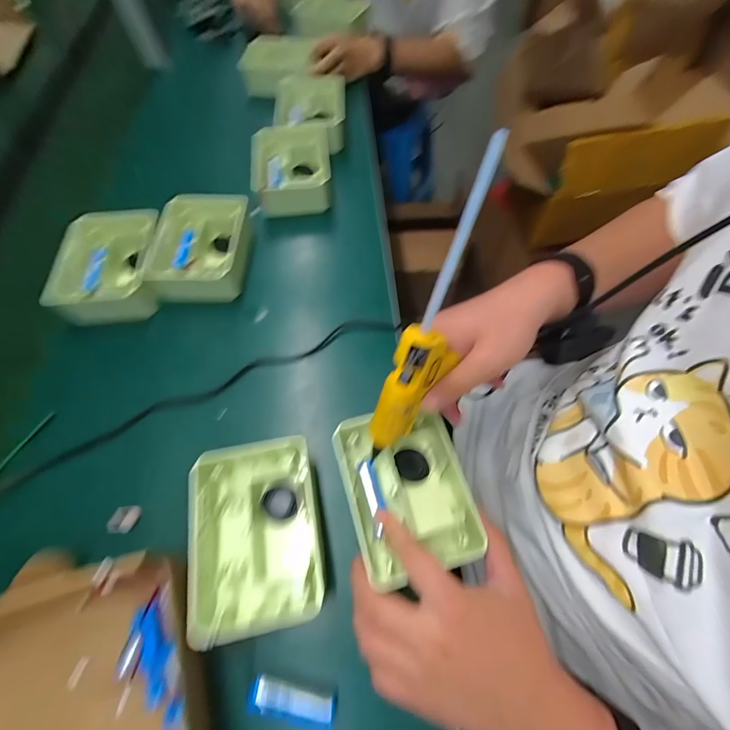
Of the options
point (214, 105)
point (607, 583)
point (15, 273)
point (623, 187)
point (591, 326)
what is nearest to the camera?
point (607, 583)

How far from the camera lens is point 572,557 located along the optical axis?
295 mm

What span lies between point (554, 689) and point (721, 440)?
0.206 meters

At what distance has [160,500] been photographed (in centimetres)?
35.6

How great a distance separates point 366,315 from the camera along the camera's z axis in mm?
1150

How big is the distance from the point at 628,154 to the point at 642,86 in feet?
1.878

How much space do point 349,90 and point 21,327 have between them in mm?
1282

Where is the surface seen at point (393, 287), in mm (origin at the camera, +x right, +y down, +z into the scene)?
(91, -245, 1101)

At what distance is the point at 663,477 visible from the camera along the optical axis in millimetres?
255

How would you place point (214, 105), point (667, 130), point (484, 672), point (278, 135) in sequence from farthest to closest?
point (214, 105) > point (667, 130) > point (278, 135) > point (484, 672)

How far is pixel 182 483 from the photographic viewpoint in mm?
366

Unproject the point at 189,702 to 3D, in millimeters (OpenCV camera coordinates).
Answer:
(-126, 243, 251)

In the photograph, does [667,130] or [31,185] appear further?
[31,185]

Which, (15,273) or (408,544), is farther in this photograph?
(15,273)

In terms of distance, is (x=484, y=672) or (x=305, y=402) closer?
(x=484, y=672)

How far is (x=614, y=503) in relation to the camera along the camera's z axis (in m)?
0.281

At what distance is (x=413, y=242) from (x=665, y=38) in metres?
1.142

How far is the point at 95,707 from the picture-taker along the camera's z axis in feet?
1.310

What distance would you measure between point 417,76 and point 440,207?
459mm

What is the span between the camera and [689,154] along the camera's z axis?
74.7cm

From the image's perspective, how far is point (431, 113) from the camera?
111.6cm

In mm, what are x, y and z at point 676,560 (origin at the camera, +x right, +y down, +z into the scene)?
(215, 134, 240)

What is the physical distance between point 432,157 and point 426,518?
135.3cm
